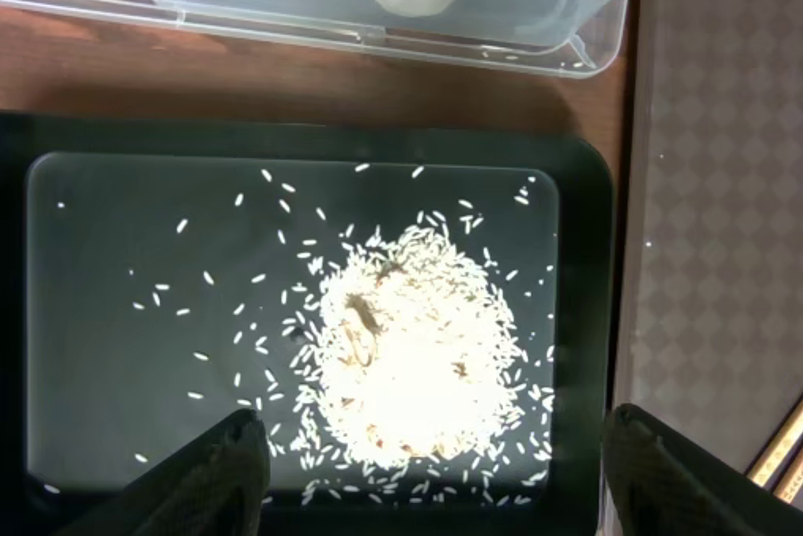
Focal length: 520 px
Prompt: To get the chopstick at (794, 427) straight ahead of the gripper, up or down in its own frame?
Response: down

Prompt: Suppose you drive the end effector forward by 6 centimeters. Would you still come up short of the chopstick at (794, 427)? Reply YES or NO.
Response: YES

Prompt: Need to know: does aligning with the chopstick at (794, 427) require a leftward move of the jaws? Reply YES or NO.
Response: NO

